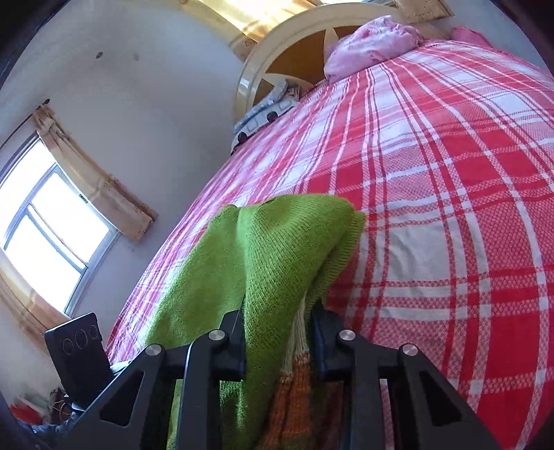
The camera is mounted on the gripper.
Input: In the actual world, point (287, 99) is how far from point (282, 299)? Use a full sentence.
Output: The vector from point (287, 99) to point (282, 299) has a length of 1.353 metres.
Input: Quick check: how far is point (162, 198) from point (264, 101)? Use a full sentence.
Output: In the real scene, point (162, 198) and point (264, 101) are separated by 1.181 metres, point to point.
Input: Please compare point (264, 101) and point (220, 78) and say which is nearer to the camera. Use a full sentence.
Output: Between point (264, 101) and point (220, 78), the one closer to the camera is point (264, 101).
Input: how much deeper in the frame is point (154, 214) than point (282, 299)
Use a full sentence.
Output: The front-to-back separation from point (282, 299) back to point (154, 214) is 1.442 metres.
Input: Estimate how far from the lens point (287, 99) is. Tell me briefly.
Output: The camera's distance to point (287, 99) comes out to 1.108 metres.
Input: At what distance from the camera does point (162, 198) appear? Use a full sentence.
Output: From the viewpoint of this photo, point (162, 198) is 1.647 metres away.
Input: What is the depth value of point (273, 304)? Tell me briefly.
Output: Point (273, 304) sits 0.083 metres from the camera.
